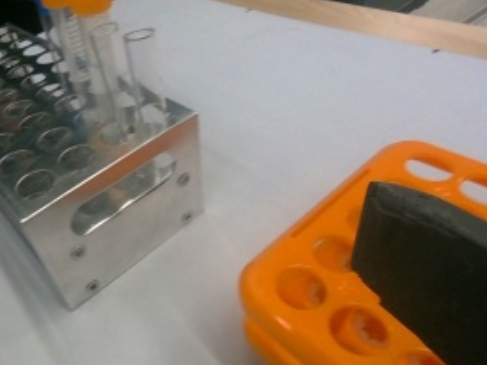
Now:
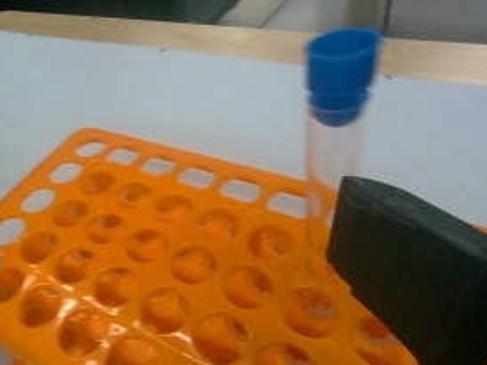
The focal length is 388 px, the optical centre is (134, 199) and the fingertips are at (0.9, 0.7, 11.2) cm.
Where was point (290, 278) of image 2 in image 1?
out of view
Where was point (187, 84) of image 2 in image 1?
[484, 100]
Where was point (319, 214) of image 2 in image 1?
out of view
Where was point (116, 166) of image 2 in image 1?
[482, 204]
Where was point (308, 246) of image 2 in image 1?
out of view
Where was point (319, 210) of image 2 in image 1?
out of view
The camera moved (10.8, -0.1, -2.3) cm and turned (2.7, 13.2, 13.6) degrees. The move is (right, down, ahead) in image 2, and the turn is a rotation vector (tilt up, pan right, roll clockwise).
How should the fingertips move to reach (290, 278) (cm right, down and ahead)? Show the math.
Match in image 1: out of view, so can't triangulate
Depth by eye ~ 14.0 cm
Right of the camera = (x - centre x) * depth / focal length = (290 - 134) * 14.0 / 388 = 5.6 cm
Down from the camera = (y - centre y) * depth / focal length = (278 - 199) * 14.0 / 388 = 2.9 cm
Offset = (right, down, depth) - fingertips = (5.6, 2.9, 14.0) - (0.9, 0.7, 11.2) = (4.7, 2.2, 2.8) cm
Would closing now pinch that exact spot? no
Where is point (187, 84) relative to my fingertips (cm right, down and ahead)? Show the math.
Match in image 1: (484, 100)
Lens distortion: small
Corrected for the turn = (484, 100) rotated by (-2.7, -13.2, -13.6) degrees = (321, 75)
Disparity in x = 321 - 187 = 134 px
Pixels from centre = 321 - 134 = 187 px
Depth = (focal length * move right - pixels from centre * move ahead) / disparity = (388 * 10.8 - 187 * (-2.3)) / 134 = (4190.4 - (-430.1)) / 134 = 4620.5 / 134 = 34.5 cm
Right of the camera = (x - centre x) * depth / focal length = (187 - 134) * 34.5 / 388 = 4.7 cm
Down from the camera = (y - centre y) * depth / focal length = (84 - 199) * 34.5 / 388 = -10.2 cm
Offset = (right, down, depth) - fingertips = (4.7, -10.2, 34.5) - (0.9, 0.7, 11.2) = (3.8, -10.9, 23.3) cm
Would closing now pinch that exact spot? no
